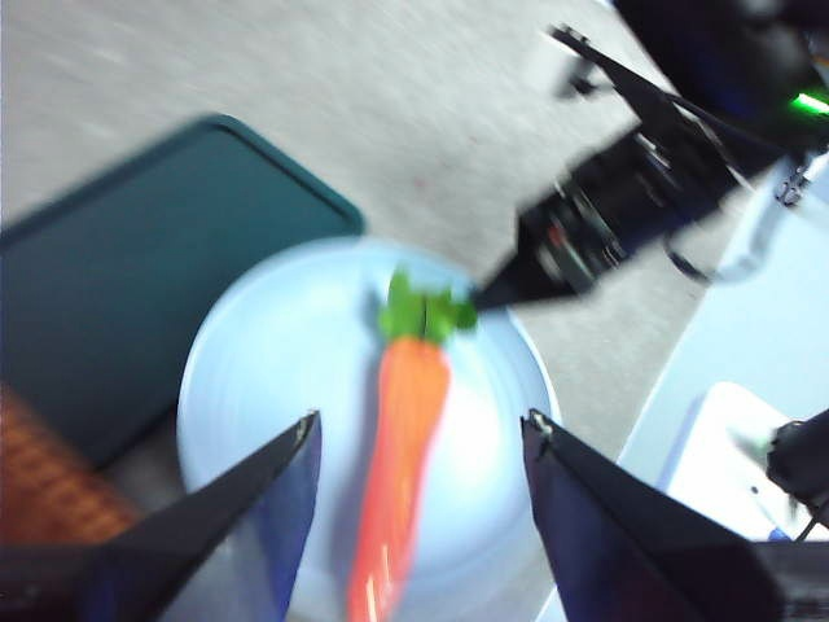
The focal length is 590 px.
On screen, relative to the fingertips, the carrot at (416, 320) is higher.
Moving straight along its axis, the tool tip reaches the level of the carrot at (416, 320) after 22 centimeters.
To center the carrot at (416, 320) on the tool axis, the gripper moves 1 centimeter left and 6 centimeters down.
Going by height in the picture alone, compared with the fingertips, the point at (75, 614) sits lower.
